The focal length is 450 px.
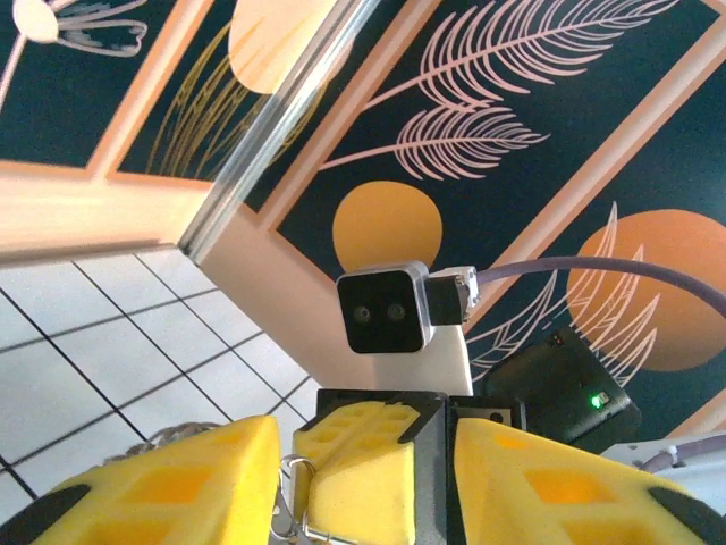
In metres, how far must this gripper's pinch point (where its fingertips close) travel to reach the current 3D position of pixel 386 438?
0.07

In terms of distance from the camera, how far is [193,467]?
0.231 feet

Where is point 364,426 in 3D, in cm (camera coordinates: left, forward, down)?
(-0.2, 17.5, 5.9)

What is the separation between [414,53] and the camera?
2.188 feet

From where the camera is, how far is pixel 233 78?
1.956 feet

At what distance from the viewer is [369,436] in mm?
165

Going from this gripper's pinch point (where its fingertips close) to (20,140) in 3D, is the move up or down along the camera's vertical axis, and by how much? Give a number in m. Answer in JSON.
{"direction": "up", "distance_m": 0.160}

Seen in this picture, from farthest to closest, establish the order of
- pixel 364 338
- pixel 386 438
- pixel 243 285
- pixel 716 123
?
pixel 243 285 → pixel 716 123 → pixel 364 338 → pixel 386 438

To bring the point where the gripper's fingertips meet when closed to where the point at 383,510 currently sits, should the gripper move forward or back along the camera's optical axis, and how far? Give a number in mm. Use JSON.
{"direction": "forward", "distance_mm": 49}

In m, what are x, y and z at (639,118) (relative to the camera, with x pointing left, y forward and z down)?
(-0.377, 0.602, -0.212)

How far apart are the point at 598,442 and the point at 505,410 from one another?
94mm

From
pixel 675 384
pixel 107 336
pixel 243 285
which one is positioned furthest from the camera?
pixel 243 285

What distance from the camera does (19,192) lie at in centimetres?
45.1

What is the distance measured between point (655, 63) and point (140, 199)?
0.72 meters

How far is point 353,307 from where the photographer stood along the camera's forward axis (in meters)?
0.22

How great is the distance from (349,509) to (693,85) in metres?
0.70

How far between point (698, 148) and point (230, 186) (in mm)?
683

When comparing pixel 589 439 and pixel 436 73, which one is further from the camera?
pixel 436 73

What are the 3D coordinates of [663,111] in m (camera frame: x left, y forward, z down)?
(-0.403, 0.593, -0.218)

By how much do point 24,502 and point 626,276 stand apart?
28.01 inches

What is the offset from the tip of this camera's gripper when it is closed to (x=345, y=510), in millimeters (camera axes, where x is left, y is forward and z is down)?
(6, 46, 39)

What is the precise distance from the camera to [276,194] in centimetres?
75.9

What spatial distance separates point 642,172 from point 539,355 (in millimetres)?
482

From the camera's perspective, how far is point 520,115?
641 millimetres

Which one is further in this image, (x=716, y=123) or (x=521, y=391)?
(x=716, y=123)

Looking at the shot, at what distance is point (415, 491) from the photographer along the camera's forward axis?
0.15 m

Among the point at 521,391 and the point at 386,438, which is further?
the point at 521,391
